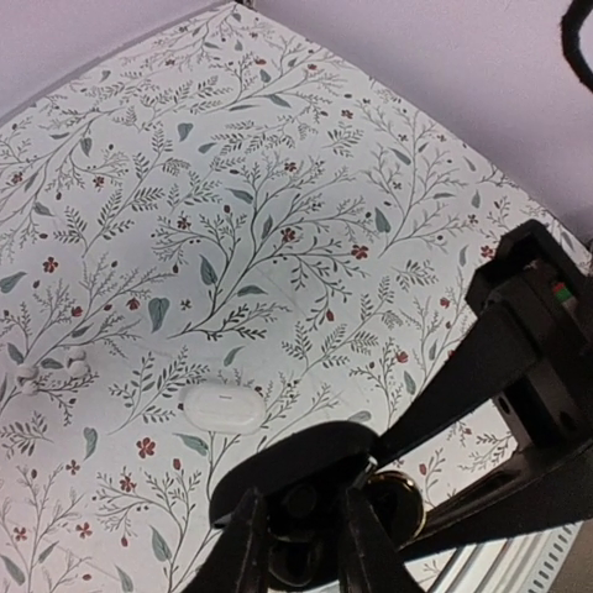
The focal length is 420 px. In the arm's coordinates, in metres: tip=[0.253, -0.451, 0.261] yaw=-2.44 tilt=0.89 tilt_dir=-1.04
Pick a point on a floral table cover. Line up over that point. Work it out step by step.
Floral table cover: at (222, 209)
Going straight down, the gripper lands at: (302, 503)
Offset right in the picture ≈ -0.033 m
Offset up in the picture ≈ 0.261 m
Picture right, in the arm's axes = (cos(yaw), sin(yaw)) = (cos(-2.44), sin(-2.44)) = (-0.764, -0.645)
Picture up, in the arm's axes = (-sin(yaw), cos(yaw)) = (0.645, -0.764)
Move = offset right × picture right + offset up × picture up = -0.033 × (-0.764, -0.645) + 0.261 × (0.645, -0.764) = (0.194, -0.178) m
Target = tip + move = (0.253, -0.451) + (0.194, -0.178) = (0.447, -0.629) m
Distance to move = √(0.194² + (-0.178)²) = 0.263 m
Lined up before the move (within 0.02 m)? 0.263 ≥ 0.02, so no
